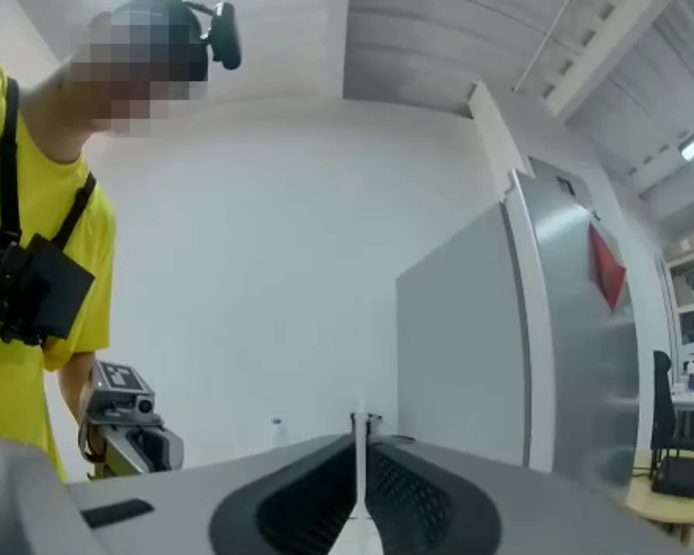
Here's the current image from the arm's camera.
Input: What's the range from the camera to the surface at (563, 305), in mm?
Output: I'd estimate 275 mm.
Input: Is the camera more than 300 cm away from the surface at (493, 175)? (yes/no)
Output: no
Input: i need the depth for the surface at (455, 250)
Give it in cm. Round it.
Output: Around 52 cm.
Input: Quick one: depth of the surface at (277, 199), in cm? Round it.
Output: It's roughly 109 cm from the lens.
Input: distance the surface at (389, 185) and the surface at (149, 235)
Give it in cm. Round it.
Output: approx 123 cm
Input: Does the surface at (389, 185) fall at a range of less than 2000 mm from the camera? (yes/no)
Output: yes
